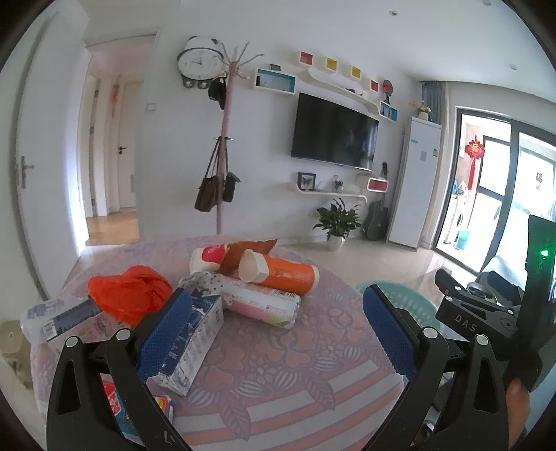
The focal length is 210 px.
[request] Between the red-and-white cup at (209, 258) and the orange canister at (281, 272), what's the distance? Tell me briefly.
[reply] About 142 millimetres apart.
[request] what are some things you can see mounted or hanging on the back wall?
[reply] tv, clock, small shelves, coat rack with bags
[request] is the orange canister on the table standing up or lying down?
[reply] lying on its side
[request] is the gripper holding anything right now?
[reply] no, the blue-tipped fingers are open and not holding anything.
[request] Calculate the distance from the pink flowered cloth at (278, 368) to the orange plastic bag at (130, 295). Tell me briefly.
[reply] Straight line: 193 millimetres.
